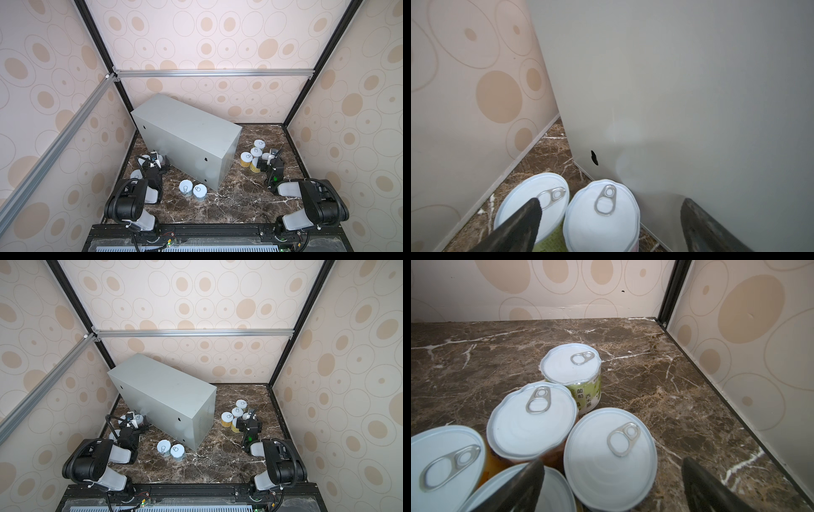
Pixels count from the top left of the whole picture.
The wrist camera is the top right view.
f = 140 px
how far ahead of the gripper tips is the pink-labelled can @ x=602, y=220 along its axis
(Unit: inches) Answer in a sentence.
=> To be level with the pink-labelled can @ x=602, y=220, the gripper must still advance 0.9 in.
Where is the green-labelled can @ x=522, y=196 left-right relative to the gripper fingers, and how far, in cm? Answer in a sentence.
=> The arm's lateral step to align the jaws with the green-labelled can @ x=522, y=196 is 10.1 cm left.
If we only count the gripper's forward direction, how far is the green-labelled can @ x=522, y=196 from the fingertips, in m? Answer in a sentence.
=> Projected onto the approach axis, the distance from the fingertips to the green-labelled can @ x=522, y=196 comes to 0.051 m.
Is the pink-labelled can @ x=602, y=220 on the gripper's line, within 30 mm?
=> No.
